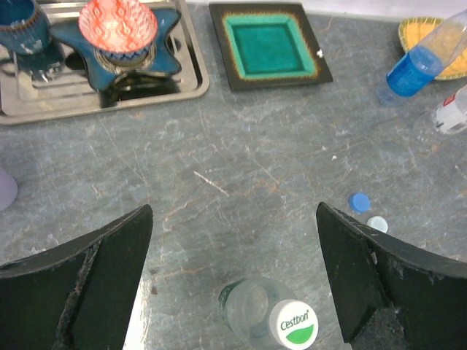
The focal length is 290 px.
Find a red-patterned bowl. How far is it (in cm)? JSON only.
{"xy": [120, 27], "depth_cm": 49.1}
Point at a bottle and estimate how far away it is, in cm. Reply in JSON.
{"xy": [443, 45], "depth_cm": 44.7}
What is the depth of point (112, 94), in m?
0.476
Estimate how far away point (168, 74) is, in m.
0.478
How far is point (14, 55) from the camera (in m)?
0.469
